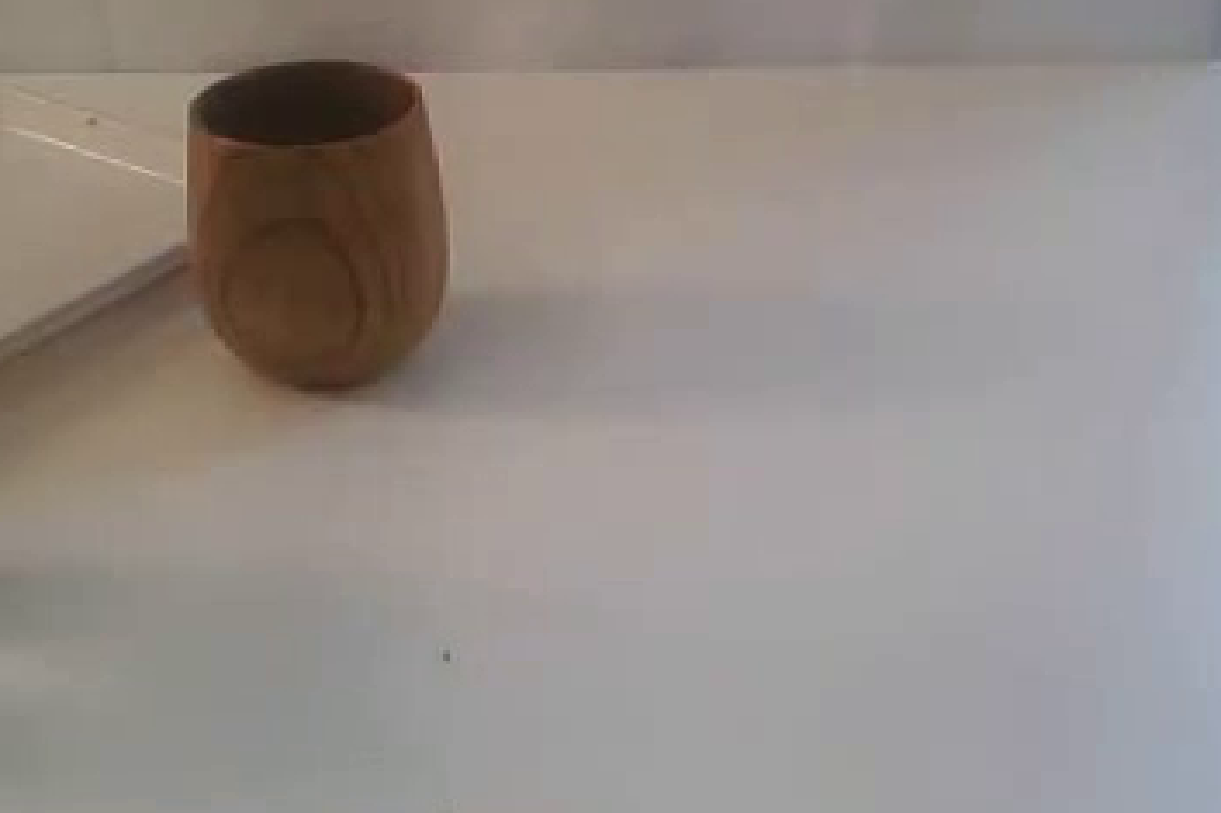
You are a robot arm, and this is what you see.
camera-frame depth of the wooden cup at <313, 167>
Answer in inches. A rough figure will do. 19
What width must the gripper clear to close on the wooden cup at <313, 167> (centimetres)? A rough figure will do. 7
